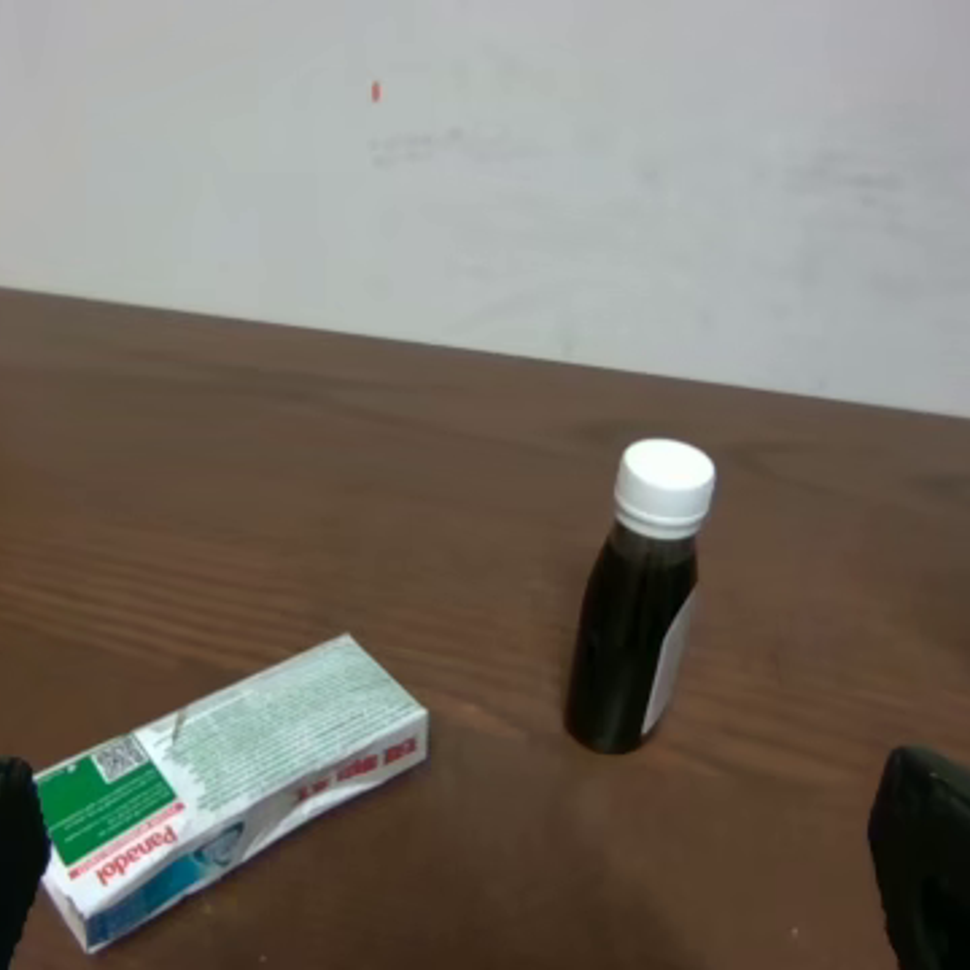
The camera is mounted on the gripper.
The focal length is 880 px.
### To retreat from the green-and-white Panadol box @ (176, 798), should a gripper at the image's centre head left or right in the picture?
right

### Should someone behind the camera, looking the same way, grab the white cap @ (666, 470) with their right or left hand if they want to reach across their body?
left

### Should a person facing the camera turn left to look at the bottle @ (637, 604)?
yes

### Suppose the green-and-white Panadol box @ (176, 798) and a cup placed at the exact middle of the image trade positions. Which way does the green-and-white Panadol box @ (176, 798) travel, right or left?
right

